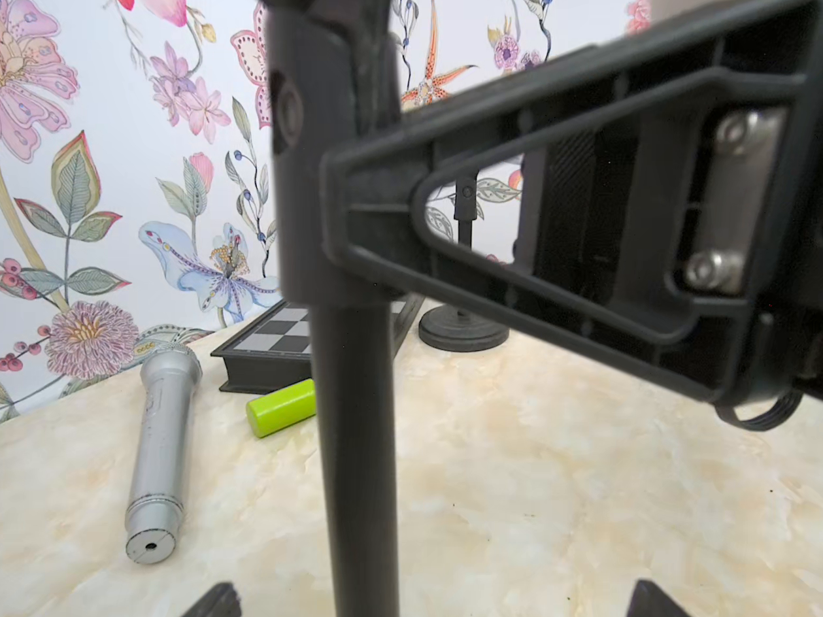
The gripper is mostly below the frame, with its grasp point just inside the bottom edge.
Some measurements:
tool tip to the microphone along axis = 7.6 inches.
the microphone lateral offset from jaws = Left by 7.8 inches.
